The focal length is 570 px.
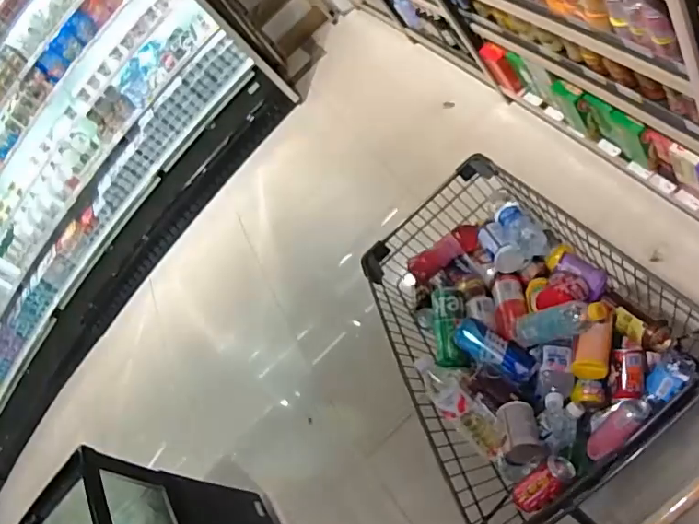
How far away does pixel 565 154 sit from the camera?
5.853 feet

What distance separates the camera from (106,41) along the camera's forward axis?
232.9 centimetres

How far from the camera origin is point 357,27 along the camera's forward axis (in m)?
2.852

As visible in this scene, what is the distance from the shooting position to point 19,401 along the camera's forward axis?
10.017 ft

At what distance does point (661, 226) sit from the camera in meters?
1.501

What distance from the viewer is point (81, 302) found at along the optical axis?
2.935 metres

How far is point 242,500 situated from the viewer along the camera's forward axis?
191.7 cm

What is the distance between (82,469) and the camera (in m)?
1.495

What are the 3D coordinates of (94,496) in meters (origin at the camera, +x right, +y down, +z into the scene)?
(-0.749, 0.661, 1.378)

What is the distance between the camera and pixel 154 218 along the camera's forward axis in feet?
9.014
